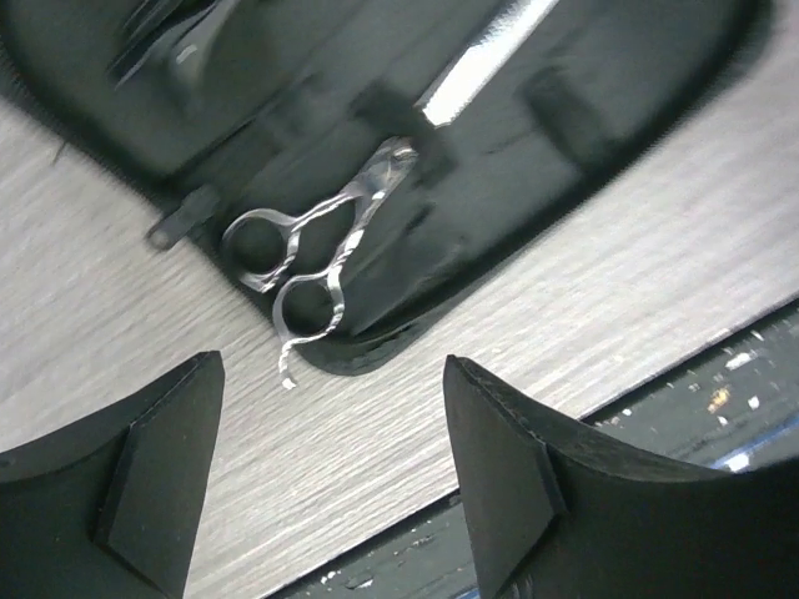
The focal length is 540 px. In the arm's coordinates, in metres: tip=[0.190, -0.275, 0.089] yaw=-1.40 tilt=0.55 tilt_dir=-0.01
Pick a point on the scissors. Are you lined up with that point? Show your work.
Scissors: at (490, 50)
Going straight down, the gripper lands at: (312, 291)
Gap right in the image ≈ 0.065 m
Gap up in the image ≈ 0.089 m
Image right, in the arm's axes = (cos(yaw), sin(yaw)) = (cos(-1.40), sin(-1.40)) = (0.170, -0.985)
Image up, in the arm's axes = (-sin(yaw), cos(yaw)) = (0.985, 0.170)
Move = gap right × image right + gap up × image up = 0.065 × (0.170, -0.985) + 0.089 × (0.985, 0.170) = (0.099, -0.049) m
Target = tip + move = (0.190, -0.275) + (0.099, -0.049) = (0.289, -0.324) m
Distance to move = √(0.099² + (-0.049)²) = 0.110 m
Lined up (within 0.02 m)? 0.110 ≥ 0.02, so no
